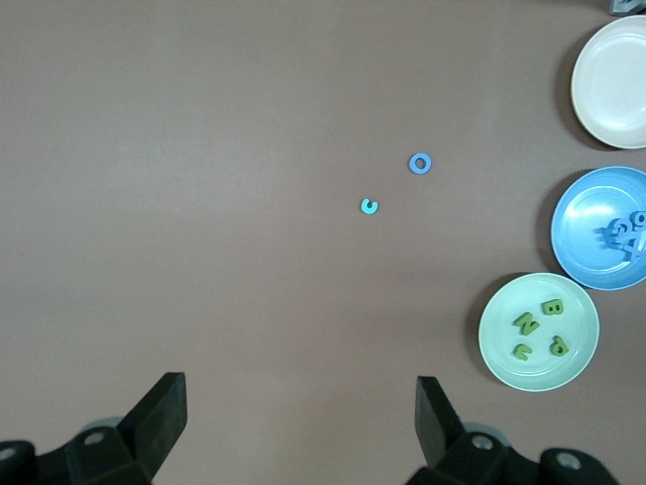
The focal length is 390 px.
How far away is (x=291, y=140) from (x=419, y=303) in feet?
1.105

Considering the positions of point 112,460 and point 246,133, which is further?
point 246,133

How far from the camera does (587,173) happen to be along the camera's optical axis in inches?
24.95

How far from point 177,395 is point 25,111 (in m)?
0.682

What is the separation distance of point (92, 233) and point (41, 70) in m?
0.264

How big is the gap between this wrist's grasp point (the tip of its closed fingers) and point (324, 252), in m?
0.477

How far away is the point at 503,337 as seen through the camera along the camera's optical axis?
0.651 metres

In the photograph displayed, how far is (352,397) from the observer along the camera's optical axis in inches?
26.03

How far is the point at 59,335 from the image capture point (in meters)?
0.645

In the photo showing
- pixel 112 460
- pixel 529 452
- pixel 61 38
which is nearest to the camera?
pixel 112 460

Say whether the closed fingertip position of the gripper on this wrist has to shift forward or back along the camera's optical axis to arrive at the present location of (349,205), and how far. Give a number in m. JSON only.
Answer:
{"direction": "forward", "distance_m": 0.468}

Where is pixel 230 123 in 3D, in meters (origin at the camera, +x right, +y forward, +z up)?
(-0.151, 0.617, 0.194)

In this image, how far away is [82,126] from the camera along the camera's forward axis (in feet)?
2.014

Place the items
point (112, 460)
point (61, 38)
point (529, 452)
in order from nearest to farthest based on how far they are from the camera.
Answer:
point (112, 460)
point (61, 38)
point (529, 452)

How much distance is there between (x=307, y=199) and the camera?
2.067 ft

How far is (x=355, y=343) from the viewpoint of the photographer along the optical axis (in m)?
0.653

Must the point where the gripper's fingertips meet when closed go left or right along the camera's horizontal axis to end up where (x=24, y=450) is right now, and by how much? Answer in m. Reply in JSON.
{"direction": "left", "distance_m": 0.065}

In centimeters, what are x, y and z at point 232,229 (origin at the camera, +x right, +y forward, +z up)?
(-15.1, 63.3, 2.7)

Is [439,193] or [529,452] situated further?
[529,452]

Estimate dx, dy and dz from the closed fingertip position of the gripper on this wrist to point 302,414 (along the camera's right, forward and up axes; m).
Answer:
(-0.030, 0.499, -0.223)

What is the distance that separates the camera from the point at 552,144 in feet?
2.060

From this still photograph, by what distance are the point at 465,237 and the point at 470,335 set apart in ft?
0.542

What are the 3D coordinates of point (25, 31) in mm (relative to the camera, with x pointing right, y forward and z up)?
(-463, 600, 331)

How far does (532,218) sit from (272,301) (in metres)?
0.448

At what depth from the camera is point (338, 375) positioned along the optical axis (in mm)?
657

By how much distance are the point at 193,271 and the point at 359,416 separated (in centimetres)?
37.2
